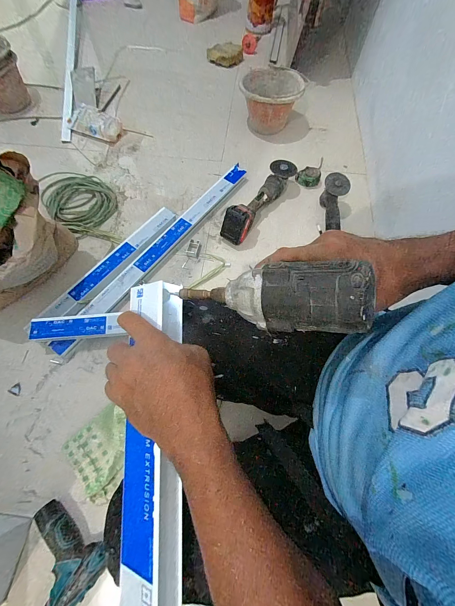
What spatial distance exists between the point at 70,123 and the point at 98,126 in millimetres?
166

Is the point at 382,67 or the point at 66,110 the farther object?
the point at 66,110

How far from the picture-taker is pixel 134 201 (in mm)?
991

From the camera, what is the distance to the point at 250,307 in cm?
23.3

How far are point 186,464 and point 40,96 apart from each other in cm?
168.0

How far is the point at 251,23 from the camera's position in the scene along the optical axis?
1520mm

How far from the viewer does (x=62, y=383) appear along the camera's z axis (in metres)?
0.722

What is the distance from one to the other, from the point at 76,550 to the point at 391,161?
1.399 meters

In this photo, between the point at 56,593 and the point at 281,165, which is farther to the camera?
the point at 281,165

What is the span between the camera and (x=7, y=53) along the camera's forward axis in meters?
1.056

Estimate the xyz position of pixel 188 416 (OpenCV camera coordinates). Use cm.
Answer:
(-3.5, 10.3, 23.6)

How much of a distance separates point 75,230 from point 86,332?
41.8cm

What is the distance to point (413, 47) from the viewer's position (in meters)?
0.758

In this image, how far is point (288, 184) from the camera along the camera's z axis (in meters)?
1.017

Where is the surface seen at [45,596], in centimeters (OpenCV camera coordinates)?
(-37.0, 59.8, 53.0)

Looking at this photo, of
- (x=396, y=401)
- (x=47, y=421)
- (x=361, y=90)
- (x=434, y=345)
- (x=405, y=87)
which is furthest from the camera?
(x=361, y=90)

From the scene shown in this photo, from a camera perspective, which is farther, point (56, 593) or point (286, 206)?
point (286, 206)

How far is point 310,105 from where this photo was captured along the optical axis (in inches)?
48.10

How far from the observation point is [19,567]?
564 mm

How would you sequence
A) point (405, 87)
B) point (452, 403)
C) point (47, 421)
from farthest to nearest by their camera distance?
point (405, 87) → point (47, 421) → point (452, 403)

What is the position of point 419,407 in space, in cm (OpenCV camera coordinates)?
(13.3, 7.3, 18.1)

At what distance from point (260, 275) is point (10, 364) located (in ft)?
2.759

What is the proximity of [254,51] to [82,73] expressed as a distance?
2.981 feet
